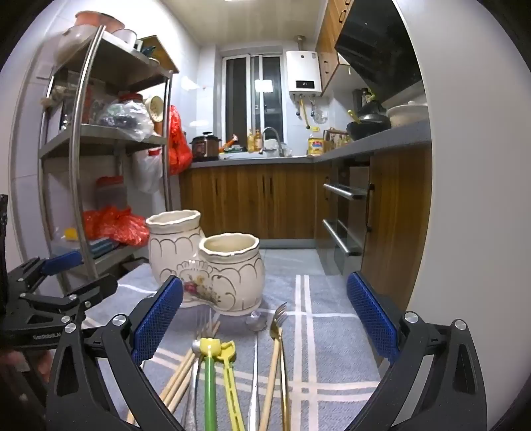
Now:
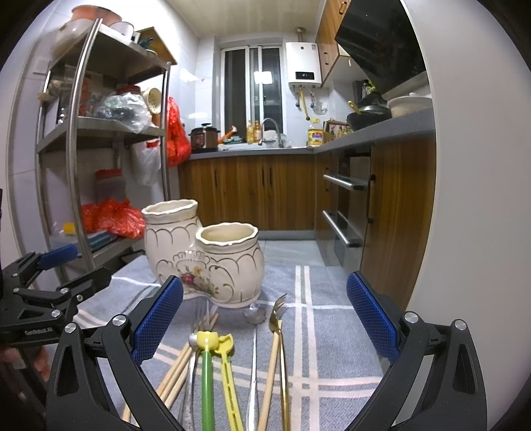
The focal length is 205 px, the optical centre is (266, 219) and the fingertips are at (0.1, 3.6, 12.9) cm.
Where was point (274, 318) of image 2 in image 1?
[275, 326]
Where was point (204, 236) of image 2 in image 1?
[207, 246]
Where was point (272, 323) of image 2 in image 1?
[272, 330]
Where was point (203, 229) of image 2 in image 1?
[206, 239]
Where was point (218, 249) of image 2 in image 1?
[220, 259]
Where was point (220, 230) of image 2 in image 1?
[222, 240]
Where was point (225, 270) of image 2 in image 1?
[227, 279]
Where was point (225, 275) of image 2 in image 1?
[227, 283]
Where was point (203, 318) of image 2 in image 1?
[206, 325]
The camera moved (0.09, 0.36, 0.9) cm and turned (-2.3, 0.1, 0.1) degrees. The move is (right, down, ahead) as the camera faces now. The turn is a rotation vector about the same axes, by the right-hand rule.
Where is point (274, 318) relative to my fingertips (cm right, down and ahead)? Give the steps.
Match in image 1: (275, 326)
Lens distortion: too large to triangulate
Depth by eye ≈ 21.8 cm
Right of the camera ≈ 1.0 cm
Down from the camera ≈ 11.6 cm
From the fingertips = (right, down, depth) - fingertips = (1.0, 11.6, 21.8) - (0.1, 3.6, 12.9) = (0.9, 8.0, 8.9) cm
Is that point where the fingertips would close? no
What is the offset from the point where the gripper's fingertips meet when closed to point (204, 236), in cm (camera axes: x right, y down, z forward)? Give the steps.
Match in image 1: (207, 246)
Lens distortion: small
With the camera's turn undone = (207, 246) rotated by (2.3, -0.1, -0.1) degrees = (207, 238)
Parallax in x = 207 - 204 = 3 px, too small to triangulate
Depth by eye ≈ 26.8 cm
Right of the camera ≈ -8.3 cm
Down from the camera ≈ 2.3 cm
From the fingertips = (right, down, depth) - fingertips = (-8.3, 2.3, 26.8) - (0.1, 3.6, 12.9) = (-8.4, -1.3, 13.9) cm
Is that point where the fingertips would close? no
